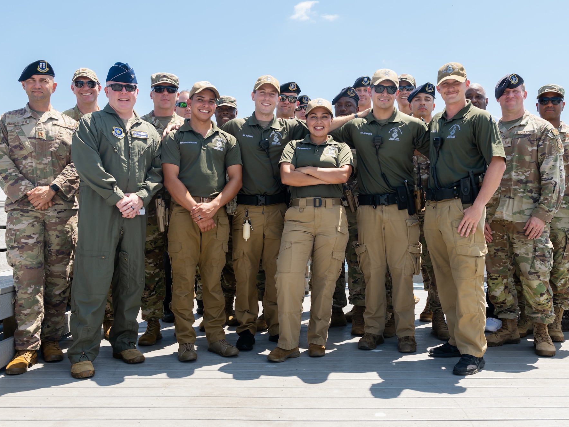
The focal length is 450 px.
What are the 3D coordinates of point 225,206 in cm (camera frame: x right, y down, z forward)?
(-55, -7, 424)

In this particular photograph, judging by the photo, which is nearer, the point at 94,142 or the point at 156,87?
the point at 94,142

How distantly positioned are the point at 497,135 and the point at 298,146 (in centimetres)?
169

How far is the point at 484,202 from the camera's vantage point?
351 centimetres

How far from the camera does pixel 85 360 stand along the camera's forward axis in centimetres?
359

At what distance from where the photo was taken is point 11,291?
12.3 feet

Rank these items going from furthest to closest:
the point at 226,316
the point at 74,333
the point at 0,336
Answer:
the point at 226,316 → the point at 0,336 → the point at 74,333

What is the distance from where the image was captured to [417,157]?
16.3ft

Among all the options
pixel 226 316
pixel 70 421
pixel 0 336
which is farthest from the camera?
pixel 226 316

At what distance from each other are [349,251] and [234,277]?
54.8 inches

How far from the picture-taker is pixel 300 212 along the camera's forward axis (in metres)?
4.04

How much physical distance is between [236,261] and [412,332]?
1.78 metres

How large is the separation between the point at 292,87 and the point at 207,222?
2.47 m

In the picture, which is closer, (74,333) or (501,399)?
(501,399)

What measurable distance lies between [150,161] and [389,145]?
2181 mm

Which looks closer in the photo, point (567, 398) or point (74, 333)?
point (567, 398)

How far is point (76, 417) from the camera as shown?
2.80m

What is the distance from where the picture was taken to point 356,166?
14.2ft

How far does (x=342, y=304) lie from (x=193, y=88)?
9.30ft

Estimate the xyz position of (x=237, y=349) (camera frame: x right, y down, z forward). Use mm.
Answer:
(-421, 1214, 4033)

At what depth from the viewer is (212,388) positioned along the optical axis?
3.25m

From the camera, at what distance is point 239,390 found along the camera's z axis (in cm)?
320

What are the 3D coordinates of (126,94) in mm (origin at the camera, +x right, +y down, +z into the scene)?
(-1348, -1012, 3866)
